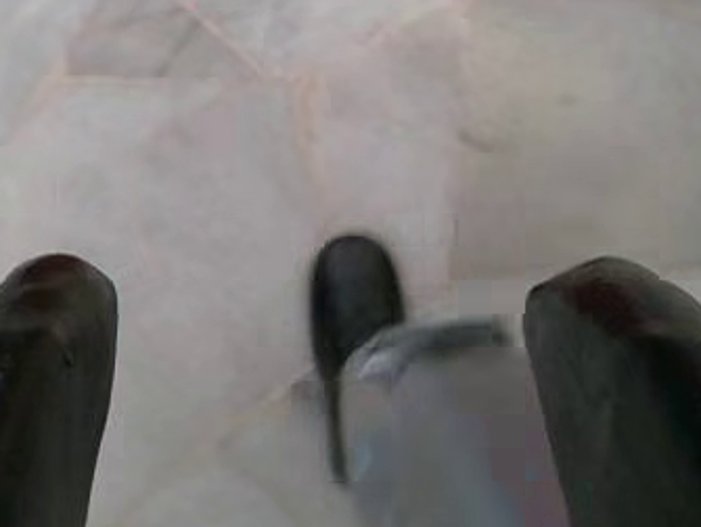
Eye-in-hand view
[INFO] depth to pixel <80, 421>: 8.0 cm
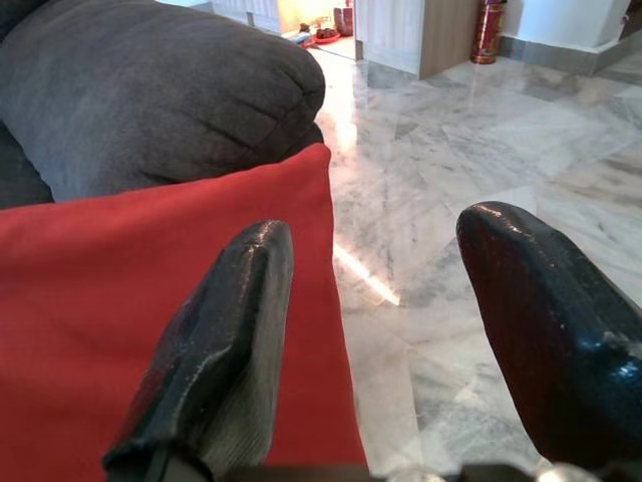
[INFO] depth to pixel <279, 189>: 28.9 cm
